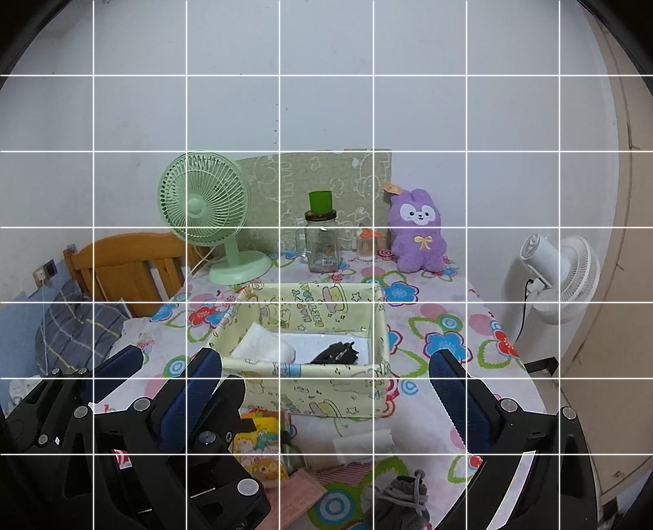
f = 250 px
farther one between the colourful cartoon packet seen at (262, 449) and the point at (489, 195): the point at (489, 195)
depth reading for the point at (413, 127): 53cm
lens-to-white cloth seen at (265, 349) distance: 31cm
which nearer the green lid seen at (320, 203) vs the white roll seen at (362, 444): the white roll
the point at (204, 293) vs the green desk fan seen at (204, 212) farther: the point at (204, 293)
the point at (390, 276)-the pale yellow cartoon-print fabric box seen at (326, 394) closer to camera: the pale yellow cartoon-print fabric box seen at (326, 394)
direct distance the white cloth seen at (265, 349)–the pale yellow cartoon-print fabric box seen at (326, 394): 11cm
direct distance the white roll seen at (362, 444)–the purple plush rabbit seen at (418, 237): 46cm
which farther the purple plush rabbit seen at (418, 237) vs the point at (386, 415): the purple plush rabbit seen at (418, 237)
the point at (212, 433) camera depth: 8cm
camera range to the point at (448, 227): 65cm
